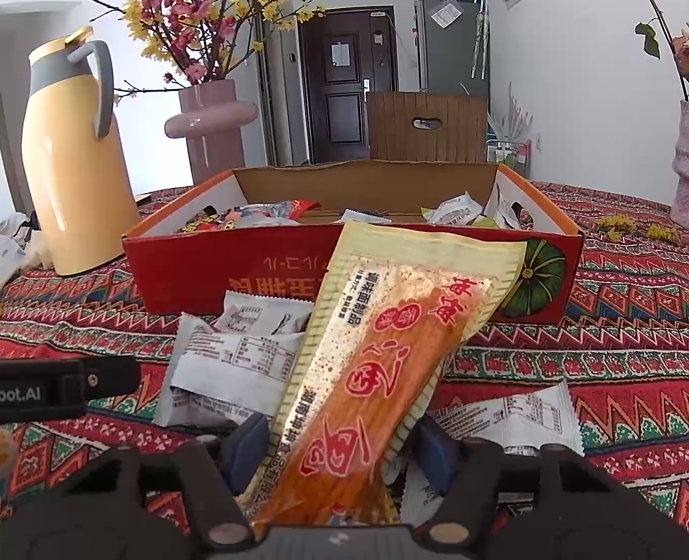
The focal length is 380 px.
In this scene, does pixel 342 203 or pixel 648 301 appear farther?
pixel 342 203

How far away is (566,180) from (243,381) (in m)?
1.63

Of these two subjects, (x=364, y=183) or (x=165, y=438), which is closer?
(x=165, y=438)

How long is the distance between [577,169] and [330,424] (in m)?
1.55

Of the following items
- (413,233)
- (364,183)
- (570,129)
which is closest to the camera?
(413,233)

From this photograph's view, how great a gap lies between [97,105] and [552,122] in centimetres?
175.5

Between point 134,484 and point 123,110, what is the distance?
3262 millimetres

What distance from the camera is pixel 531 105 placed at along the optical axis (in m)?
1.70

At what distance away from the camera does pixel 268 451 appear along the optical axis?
12.0 cm

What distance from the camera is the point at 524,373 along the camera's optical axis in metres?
0.20

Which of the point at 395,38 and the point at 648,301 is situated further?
the point at 395,38

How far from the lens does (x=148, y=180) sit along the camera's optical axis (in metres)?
2.71

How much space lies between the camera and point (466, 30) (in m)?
2.36

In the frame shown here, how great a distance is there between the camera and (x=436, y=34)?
95.71 inches

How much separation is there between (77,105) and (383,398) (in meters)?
0.45

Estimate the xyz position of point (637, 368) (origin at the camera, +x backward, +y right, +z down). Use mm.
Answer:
(-187, 194, 50)

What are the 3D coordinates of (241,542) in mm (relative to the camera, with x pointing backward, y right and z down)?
(-48, -17, 41)

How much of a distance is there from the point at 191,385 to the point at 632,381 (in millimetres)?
253

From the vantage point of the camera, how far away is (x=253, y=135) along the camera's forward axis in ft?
10.07

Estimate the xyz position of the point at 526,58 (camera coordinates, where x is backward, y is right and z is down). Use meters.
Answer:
(-1.648, 0.992, -1.273)

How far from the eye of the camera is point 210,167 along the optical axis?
538mm

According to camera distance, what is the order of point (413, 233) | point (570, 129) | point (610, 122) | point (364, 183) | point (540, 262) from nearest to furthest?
point (413, 233) → point (540, 262) → point (364, 183) → point (610, 122) → point (570, 129)

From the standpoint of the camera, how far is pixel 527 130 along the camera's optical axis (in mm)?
1814
